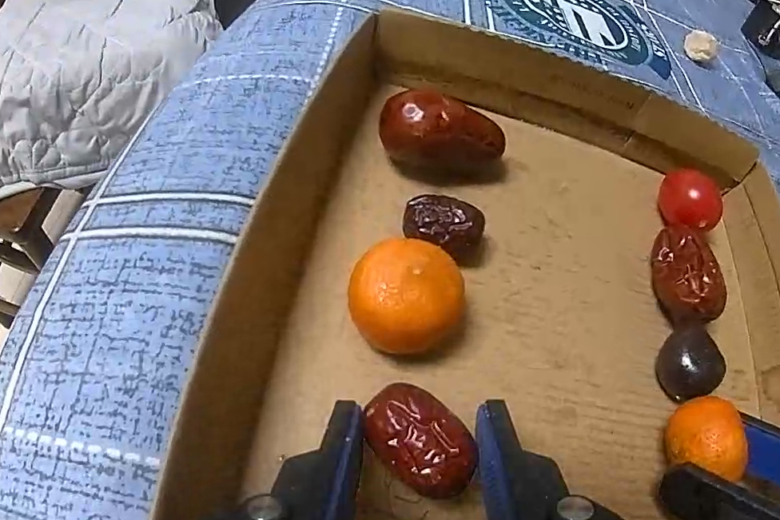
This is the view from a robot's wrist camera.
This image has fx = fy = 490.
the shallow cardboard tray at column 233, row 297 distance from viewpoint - 4.3 inches
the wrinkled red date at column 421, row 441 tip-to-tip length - 1.2 inches
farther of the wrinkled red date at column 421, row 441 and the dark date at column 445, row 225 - the dark date
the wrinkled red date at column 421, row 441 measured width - 0.8 inches
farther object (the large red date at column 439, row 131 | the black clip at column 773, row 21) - the black clip
